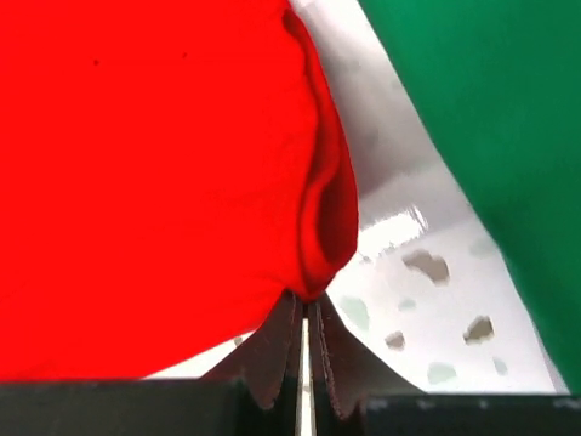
**Depth to point column 232, row 95, please.
(A) 11.3 cm
(B) 18.9 cm
(C) 4.1 cm
(D) 6.8 cm**
(B)

**Distance between point column 232, row 95 and point column 44, row 21 please
(A) 2.9 cm
(B) 8.9 cm
(C) 5.1 cm**
(B)

**Work out which of point column 348, row 388 and point column 245, row 321 is closer to the camera.
(A) point column 245, row 321
(B) point column 348, row 388**
(B)

**How far does point column 67, row 107 lie from the point of view of this shot?
(A) 11.2 cm
(B) 21.7 cm**
(B)

**Need depth of point column 44, row 21 from the camera.
(A) 20.6 cm
(B) 12.1 cm**
(A)

